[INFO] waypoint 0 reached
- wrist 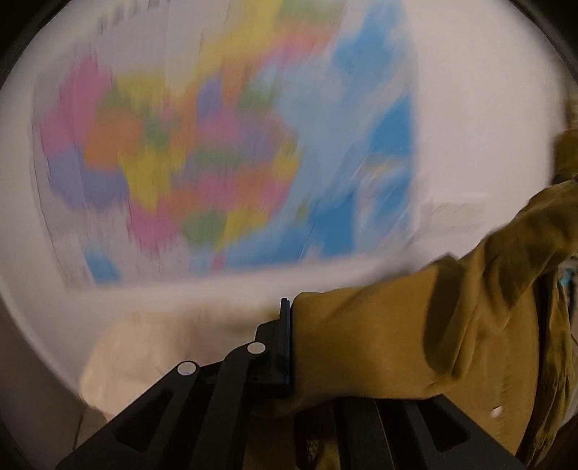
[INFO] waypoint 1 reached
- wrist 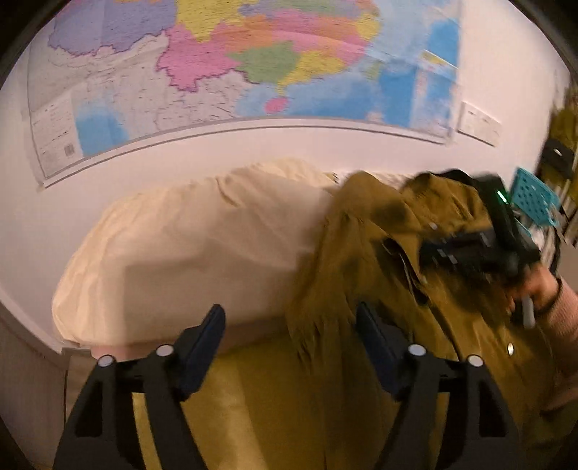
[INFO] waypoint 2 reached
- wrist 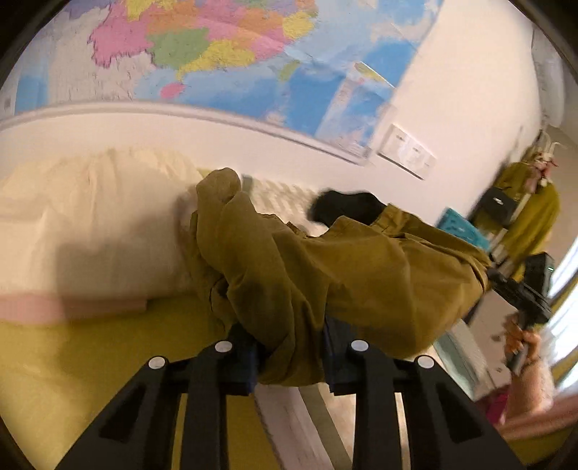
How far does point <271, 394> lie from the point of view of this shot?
0.191 meters
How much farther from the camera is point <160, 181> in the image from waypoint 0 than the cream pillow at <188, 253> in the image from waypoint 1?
0.110 meters
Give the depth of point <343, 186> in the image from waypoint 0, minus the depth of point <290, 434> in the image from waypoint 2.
0.212 meters
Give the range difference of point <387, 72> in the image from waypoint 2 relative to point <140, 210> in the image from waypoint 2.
0.130 meters
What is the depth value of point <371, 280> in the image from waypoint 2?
0.132 meters
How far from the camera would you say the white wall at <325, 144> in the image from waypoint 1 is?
0.373 meters
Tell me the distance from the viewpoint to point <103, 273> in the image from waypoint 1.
0.190 meters
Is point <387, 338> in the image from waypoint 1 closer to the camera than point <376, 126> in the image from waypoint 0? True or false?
true
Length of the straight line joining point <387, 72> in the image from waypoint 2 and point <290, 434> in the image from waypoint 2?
0.600 meters
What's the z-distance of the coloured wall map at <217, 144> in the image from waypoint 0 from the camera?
0.308 meters
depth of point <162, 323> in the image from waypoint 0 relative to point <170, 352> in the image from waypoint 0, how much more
0.060 meters
